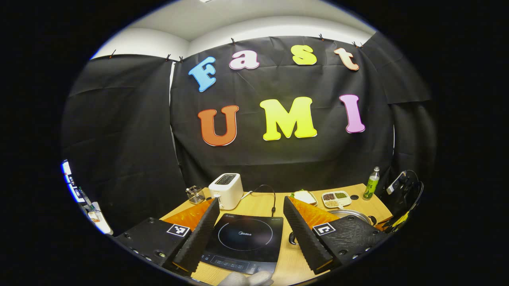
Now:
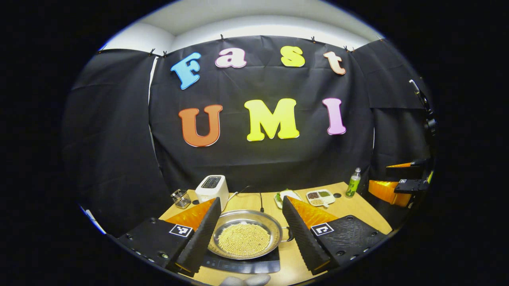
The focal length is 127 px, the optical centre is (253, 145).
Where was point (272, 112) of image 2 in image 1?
[287, 111]
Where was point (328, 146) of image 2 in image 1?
[347, 145]
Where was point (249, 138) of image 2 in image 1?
[265, 137]
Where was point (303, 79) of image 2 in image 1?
[317, 77]
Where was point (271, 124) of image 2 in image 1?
[287, 123]
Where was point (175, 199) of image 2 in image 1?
[189, 195]
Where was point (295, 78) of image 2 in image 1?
[309, 76]
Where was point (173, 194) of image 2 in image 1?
[188, 190]
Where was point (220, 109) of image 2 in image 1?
[236, 110]
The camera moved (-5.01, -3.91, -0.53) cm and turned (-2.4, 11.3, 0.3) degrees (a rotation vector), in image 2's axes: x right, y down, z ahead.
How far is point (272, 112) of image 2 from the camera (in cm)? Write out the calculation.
Same point in image 1: (287, 111)
Lens distortion: too large to triangulate
Depth: about 75.3 cm
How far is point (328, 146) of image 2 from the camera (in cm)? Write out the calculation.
Same point in image 1: (347, 145)
Lens distortion: too large to triangulate
Depth: about 77.2 cm
